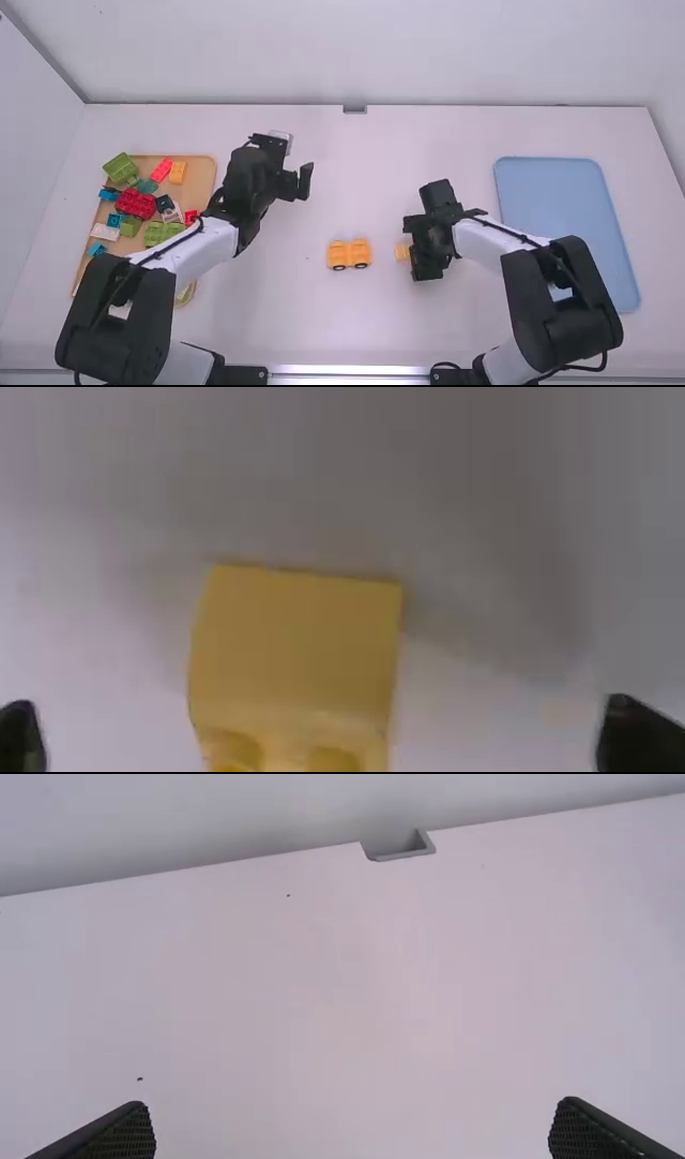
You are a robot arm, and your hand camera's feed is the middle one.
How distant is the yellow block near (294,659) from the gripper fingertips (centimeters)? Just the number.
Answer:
1.4
